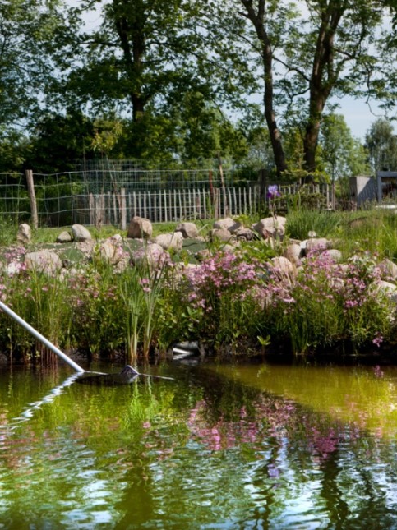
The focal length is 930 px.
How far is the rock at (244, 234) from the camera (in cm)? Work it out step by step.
Opposite edges: (234, 232), (256, 235)
Real size: about 30.2 cm
Apparent size = sqrt((256 - 234)^2 + (235 - 232)^2) = 22 px
Distance from the camera = focal length * real size / apparent size = 930 * 30.2 / 22 = 1276.6 cm
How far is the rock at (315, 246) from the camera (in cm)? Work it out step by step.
Opposite edges: (301, 247), (330, 242)
Real size: about 26.6 cm
Apparent size = sqrt((330 - 301)^2 + (247 - 242)^2) = 29 px
Distance from the camera = focal length * real size / apparent size = 930 * 26.6 / 29 = 853.0 cm
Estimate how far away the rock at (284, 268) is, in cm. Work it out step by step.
Opposite edges: (272, 258), (293, 278)
Real size: about 25.5 cm
Apparent size = sqrt((293 - 272)^2 + (278 - 258)^2) = 29 px
Distance from the camera = focal length * real size / apparent size = 930 * 25.5 / 29 = 817.8 cm
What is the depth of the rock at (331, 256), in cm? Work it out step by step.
Opposite edges: (321, 255), (342, 255)
Real size: about 21.0 cm
Apparent size = 342 - 321 = 21 px
Distance from the camera = focal length * real size / apparent size = 930 * 21.0 / 21 = 930.0 cm
